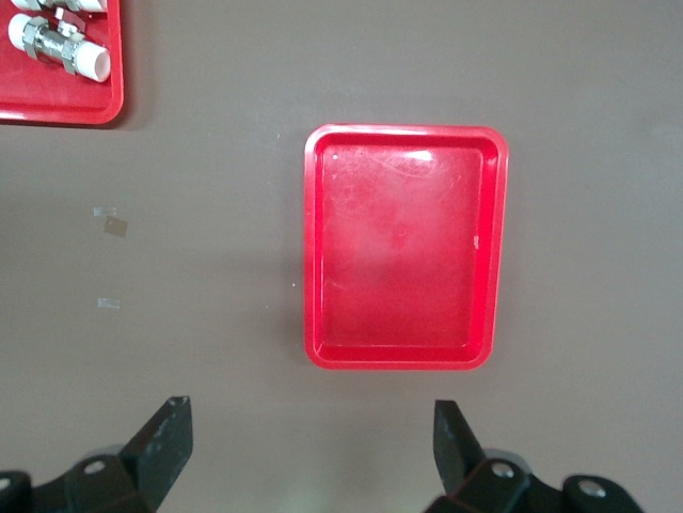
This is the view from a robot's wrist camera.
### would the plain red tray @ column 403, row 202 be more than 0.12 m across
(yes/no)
Yes

